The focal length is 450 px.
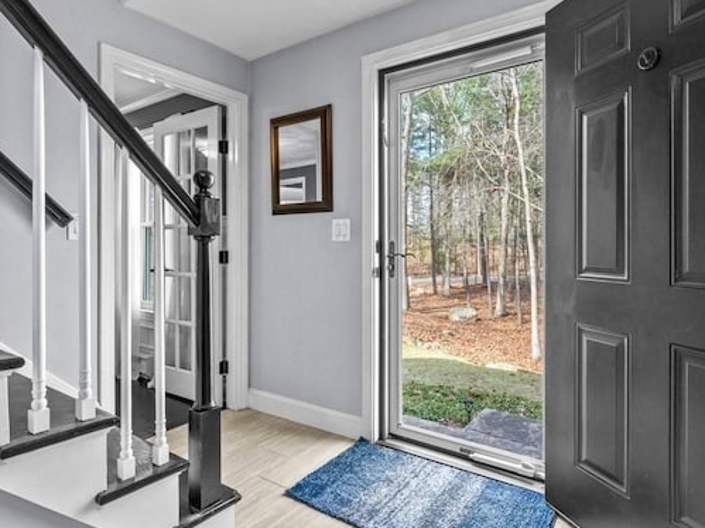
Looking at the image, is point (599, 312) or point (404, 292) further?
point (404, 292)

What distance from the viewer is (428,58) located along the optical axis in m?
2.26

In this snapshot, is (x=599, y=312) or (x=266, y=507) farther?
(x=266, y=507)

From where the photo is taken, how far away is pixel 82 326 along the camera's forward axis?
3.99 feet

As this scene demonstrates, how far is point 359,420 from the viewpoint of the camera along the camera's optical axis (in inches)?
99.0

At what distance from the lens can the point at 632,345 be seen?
1431 mm

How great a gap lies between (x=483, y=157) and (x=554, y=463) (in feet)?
4.59

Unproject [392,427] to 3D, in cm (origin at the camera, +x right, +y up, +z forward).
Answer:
(22, -91, 250)

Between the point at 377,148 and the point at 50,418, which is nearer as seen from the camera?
the point at 50,418

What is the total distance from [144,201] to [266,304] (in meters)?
1.65

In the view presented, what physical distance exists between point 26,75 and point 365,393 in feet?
7.25

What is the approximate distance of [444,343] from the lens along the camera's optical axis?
235cm

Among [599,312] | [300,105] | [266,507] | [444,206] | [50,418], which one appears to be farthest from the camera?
[300,105]

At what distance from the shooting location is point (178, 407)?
123 inches

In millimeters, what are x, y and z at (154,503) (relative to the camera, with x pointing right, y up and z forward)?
(-581, -706, 1362)

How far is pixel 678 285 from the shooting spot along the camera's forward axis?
1286 mm

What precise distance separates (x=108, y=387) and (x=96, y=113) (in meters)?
1.58

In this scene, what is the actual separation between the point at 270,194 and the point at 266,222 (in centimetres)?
19

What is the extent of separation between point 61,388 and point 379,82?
2.18m

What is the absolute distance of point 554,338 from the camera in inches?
68.9

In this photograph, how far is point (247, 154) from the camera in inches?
118

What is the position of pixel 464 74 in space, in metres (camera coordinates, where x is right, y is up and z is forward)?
(0.57, 0.96, 2.20)

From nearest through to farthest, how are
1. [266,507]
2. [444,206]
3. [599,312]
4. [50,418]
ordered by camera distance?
[50,418]
[599,312]
[266,507]
[444,206]
